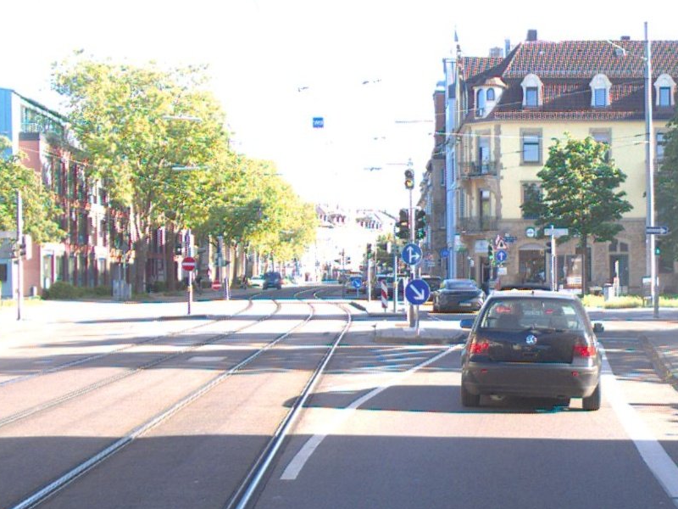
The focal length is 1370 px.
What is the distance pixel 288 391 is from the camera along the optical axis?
18.7 metres

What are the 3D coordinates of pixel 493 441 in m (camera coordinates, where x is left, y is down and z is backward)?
(-1.47, 1.70, -13.03)

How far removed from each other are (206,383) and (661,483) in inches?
447

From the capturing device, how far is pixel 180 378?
2146 centimetres

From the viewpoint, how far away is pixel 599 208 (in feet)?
248

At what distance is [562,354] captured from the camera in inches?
612

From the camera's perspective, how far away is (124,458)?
40.1ft

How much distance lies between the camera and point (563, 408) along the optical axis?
1648 cm

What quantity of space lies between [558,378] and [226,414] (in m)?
3.73

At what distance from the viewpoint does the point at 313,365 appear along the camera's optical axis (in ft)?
79.3

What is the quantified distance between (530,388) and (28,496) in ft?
22.7

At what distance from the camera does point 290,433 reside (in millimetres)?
14275

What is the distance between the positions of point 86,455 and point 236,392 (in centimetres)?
610

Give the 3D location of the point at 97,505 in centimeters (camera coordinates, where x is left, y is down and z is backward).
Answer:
(164, 164, -965)

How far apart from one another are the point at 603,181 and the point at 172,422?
64148 millimetres

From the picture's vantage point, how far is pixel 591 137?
7716 centimetres

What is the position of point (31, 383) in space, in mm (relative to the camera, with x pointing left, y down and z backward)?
(4499, 1831, -21003)
